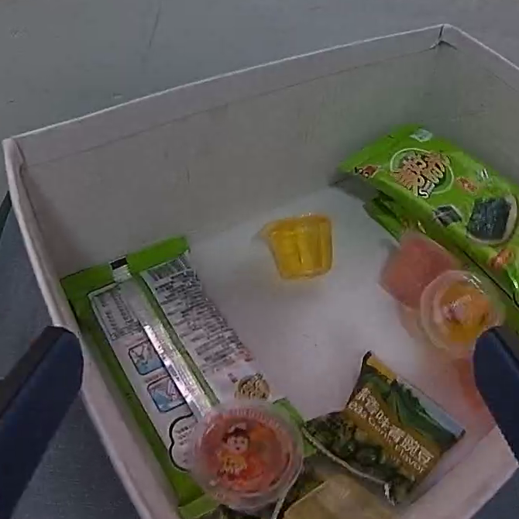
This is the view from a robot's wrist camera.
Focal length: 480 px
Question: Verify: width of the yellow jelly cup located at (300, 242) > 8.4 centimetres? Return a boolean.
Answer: false

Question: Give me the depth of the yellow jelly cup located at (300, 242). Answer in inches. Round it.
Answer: 11 inches

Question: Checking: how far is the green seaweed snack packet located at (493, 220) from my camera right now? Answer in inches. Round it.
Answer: 11 inches

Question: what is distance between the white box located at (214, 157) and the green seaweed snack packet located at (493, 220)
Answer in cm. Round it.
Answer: 17 centimetres

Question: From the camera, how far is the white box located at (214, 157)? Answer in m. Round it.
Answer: 0.25 metres

